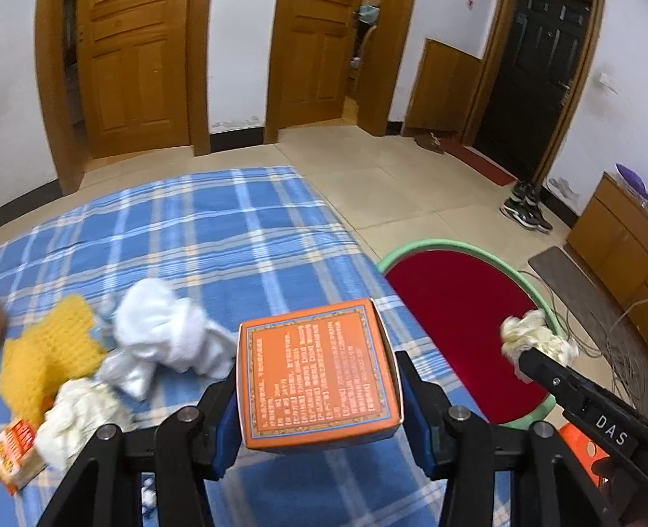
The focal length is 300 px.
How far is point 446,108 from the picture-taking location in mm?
2194

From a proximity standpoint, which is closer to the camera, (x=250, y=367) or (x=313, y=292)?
(x=250, y=367)

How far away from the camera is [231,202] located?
12.66 inches

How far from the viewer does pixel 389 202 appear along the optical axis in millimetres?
1435

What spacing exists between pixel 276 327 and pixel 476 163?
2.575 metres

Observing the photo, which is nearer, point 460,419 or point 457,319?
point 460,419

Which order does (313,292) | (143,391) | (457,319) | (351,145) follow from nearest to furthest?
(143,391)
(313,292)
(457,319)
(351,145)

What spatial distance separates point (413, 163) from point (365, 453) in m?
1.965

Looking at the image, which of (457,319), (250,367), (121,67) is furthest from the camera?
(121,67)

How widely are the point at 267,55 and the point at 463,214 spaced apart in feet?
4.668

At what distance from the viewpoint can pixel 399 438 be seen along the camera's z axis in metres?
0.165

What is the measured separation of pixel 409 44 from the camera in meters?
1.661

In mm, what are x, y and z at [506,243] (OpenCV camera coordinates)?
(955, -115, 1343)

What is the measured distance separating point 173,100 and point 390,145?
5.034 ft

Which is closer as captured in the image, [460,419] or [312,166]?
[460,419]

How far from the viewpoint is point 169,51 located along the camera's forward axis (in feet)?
4.049

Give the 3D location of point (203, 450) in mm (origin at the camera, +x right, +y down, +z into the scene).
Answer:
(-31, 48, 61)

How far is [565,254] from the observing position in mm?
1389

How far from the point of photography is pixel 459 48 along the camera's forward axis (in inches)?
70.37

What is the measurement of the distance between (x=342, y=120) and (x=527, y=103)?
1.661 meters

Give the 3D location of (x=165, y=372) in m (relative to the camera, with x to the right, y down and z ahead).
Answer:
(-0.112, 0.075, 0.176)

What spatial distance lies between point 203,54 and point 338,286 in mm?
1623

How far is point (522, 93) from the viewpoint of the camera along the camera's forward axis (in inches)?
71.75
